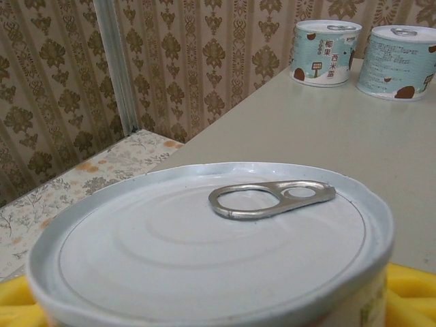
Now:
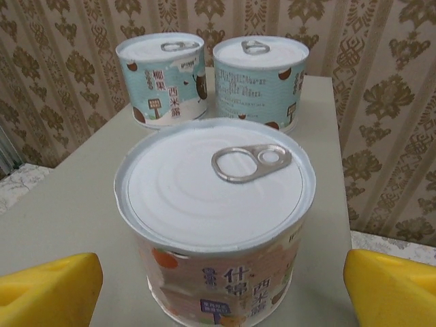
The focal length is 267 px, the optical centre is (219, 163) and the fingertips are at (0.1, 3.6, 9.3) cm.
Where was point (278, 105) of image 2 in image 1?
[421, 72]
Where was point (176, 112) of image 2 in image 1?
[331, 74]
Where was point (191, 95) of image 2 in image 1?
[345, 63]
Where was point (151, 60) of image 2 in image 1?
[328, 32]
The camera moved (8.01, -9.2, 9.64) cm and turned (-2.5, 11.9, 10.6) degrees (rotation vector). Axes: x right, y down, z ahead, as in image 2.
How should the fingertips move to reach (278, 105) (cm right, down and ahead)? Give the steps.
Match in image 1: (421, 72)
Lens distortion: small
Without the rotation = (421, 72) rotated by (2.5, -11.9, -10.6) degrees = (329, 43)
Disparity in y = 43 − 105 = -62 px
Pixels from centre = 43 − 163 = -120 px
Depth = (focal length × move down − pixels from centre × move ahead) / disparity = (267 × (-9.2) − (-120) × 9.64) / (-62) = (-2456.4 − (-1156.8)) / (-62) = -1299.6 / (-62) = 21.0 cm
Right of the camera = (x − centre x) × depth / focal length = (278 − 219) × 21.0 / 267 = 4.6 cm
Down from the camera = (y − centre y) × depth / focal length = (105 − 163) × 21.0 / 267 = -4.6 cm
From the fingertips = (right, down, depth) − fingertips = (4.6, -4.6, 21.0) − (0.1, 3.6, 9.3) = (4.5, -8.2, 11.7) cm
Would closing now pinch that exact spot? no
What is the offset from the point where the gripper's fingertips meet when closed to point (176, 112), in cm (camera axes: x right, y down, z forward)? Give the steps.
Match in image 1: (331, 74)
Lens distortion: small
Without the rotation = (331, 74) rotated by (2.5, -11.9, -10.6) degrees = (254, 53)
Disparity in x = 254 − 176 = 78 px
Pixels from centre = 254 − 219 = 35 px
Depth = (focal length × move right − pixels from centre × move ahead) / disparity = (267 × 8.01 − 35 × 9.64) / 78 = (2138.67 − 337.4) / 78 = 1801.27 / 78 = 23.1 cm
Right of the camera = (x − centre x) × depth / focal length = (176 − 219) × 23.1 / 267 = -3.7 cm
Down from the camera = (y − centre y) × depth / focal length = (112 − 163) × 23.1 / 267 = -4.4 cm
From the fingertips = (right, down, depth) − fingertips = (-3.7, -4.4, 23.1) − (0.1, 3.6, 9.3) = (-3.8, -8.0, 13.8) cm
Would closing now pinch that exact spot? no
